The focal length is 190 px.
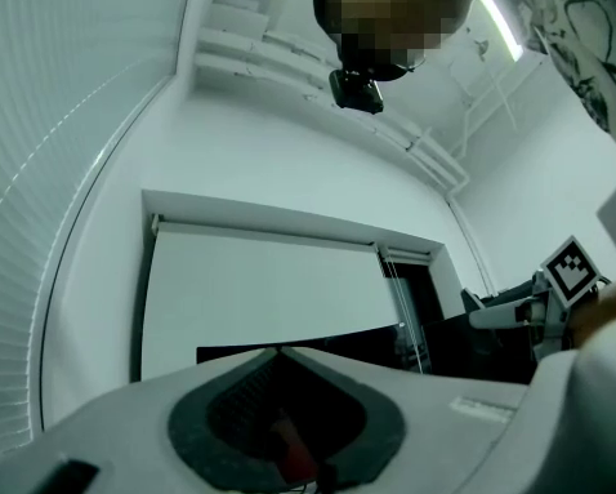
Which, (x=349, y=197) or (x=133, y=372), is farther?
(x=349, y=197)

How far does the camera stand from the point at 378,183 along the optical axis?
1504 millimetres

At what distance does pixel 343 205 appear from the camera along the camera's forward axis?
3.555 feet

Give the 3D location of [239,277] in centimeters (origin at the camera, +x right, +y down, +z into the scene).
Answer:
(-27.5, 12.5, 74.1)

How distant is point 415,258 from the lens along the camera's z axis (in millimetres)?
1582

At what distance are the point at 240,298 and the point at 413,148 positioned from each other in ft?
7.02

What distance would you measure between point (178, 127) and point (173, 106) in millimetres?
115

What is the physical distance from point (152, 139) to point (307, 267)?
2.887 ft

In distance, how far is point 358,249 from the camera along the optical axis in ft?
3.93

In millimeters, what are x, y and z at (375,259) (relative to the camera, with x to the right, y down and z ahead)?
(430, 79, 1236)

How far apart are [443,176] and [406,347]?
8.228 feet

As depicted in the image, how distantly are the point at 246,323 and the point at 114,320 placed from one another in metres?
0.45

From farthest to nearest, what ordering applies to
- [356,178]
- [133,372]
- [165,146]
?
[356,178]
[165,146]
[133,372]

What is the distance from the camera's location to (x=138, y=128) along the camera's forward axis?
417 mm

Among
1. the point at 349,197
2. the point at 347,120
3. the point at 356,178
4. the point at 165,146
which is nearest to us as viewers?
the point at 165,146

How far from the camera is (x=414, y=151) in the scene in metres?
1.88

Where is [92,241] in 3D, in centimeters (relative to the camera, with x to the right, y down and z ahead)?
(-46.6, -1.8, 26.9)

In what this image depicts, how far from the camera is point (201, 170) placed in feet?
2.38

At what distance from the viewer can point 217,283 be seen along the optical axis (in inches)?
26.97

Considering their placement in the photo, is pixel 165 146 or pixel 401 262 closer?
pixel 165 146

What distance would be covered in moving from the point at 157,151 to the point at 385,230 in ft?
4.24

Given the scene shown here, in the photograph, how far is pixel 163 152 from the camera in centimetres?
67.4

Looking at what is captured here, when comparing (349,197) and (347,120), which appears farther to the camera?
(347,120)
